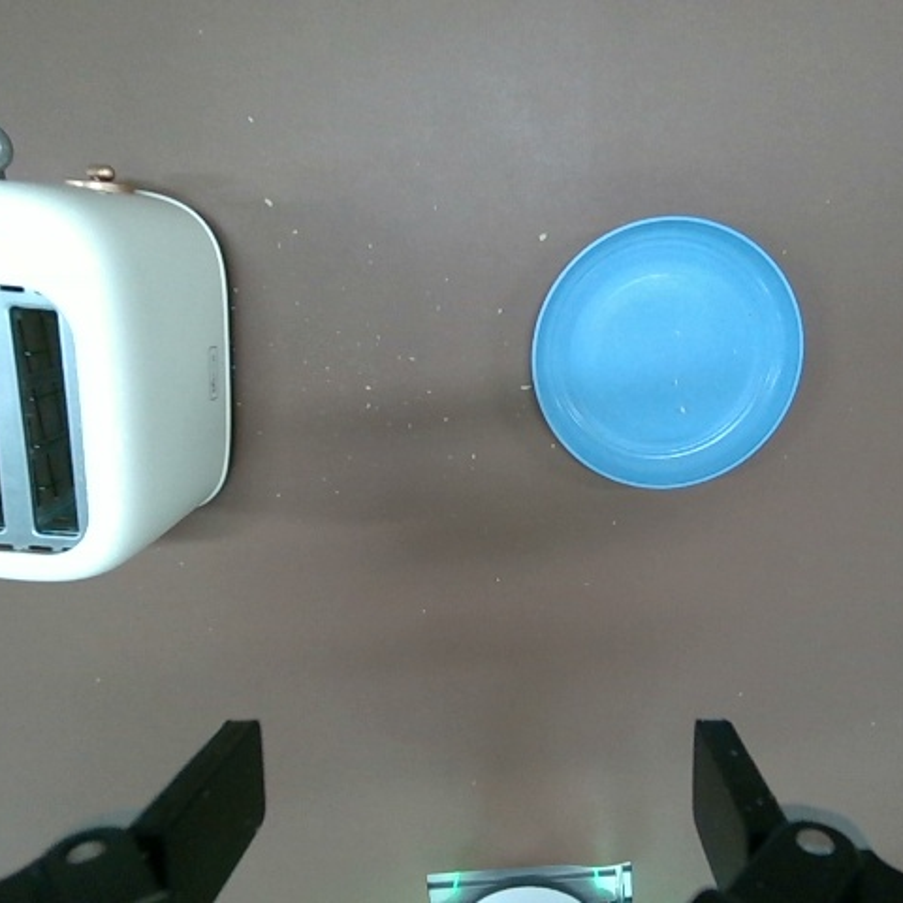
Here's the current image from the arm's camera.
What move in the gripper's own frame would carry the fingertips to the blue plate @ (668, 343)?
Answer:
The gripper should go 11.5 cm to the right, 11.5 cm up and 39.3 cm forward.
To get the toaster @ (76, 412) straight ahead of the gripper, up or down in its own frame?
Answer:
In the gripper's own frame, pointing straight at the toaster @ (76, 412) requires the gripper to move up.
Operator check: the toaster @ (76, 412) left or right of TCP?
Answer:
left
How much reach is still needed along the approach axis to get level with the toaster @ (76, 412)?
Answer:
About 23.3 cm.
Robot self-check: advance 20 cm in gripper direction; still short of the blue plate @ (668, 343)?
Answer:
yes
